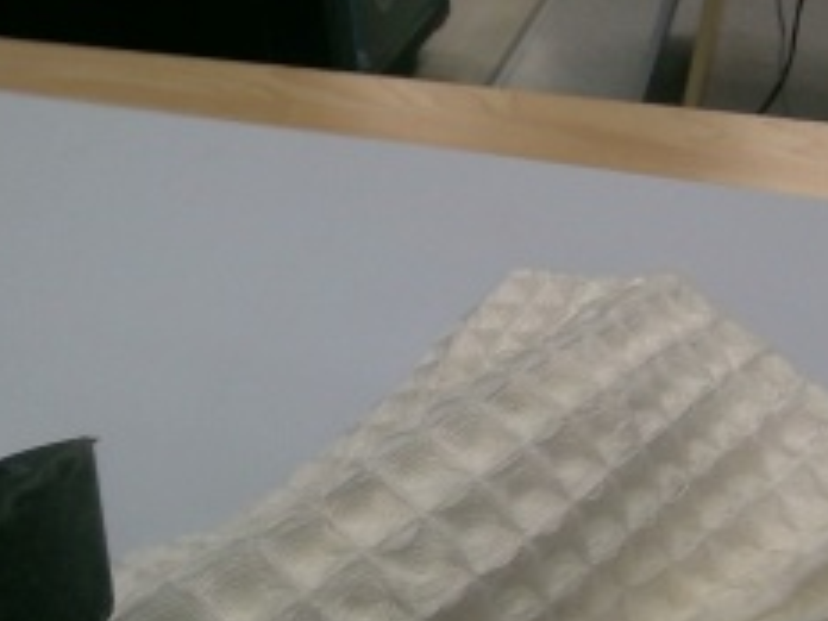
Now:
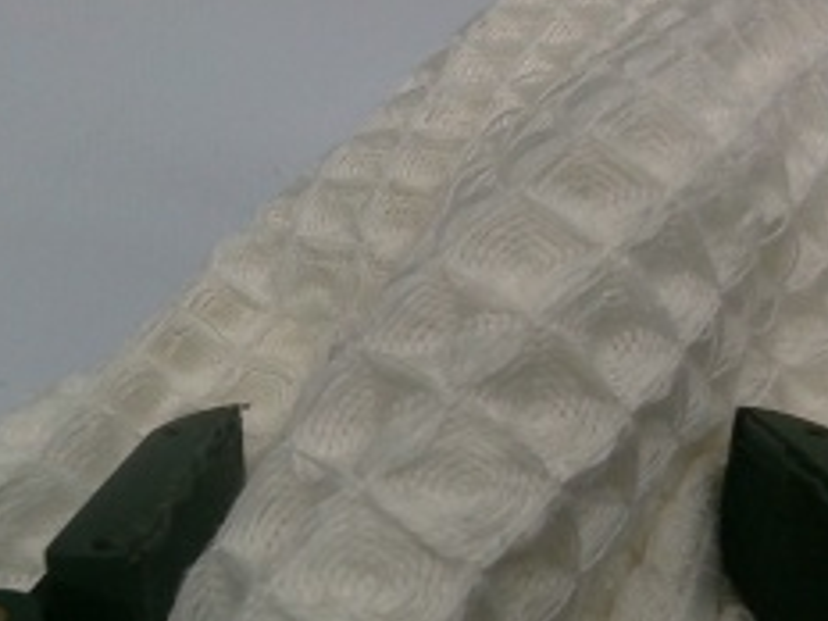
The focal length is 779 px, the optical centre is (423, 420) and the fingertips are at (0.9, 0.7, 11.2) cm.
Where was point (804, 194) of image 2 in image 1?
[680, 414]
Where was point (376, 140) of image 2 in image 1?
[405, 397]
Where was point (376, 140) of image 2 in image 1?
[405, 397]
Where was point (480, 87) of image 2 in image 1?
[473, 359]
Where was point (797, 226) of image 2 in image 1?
[679, 432]
